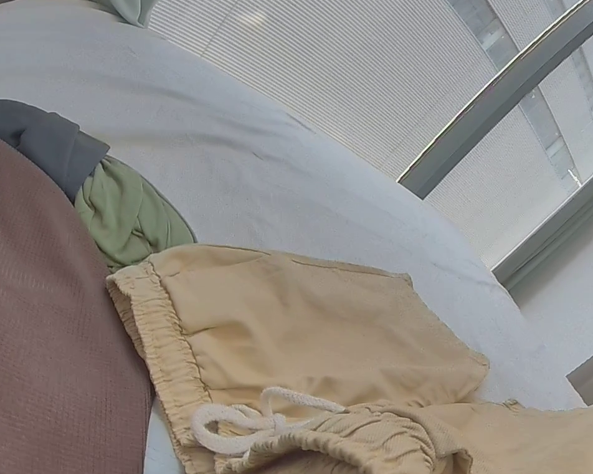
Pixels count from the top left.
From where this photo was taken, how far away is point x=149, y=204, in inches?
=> 11.5 inches
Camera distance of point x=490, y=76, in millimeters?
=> 1307 millimeters
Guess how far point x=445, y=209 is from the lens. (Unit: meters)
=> 1.636 meters
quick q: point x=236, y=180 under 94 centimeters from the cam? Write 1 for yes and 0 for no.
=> 1
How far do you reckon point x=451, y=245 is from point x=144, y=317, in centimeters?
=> 114.0 centimeters
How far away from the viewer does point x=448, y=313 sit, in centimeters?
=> 57.2 centimeters
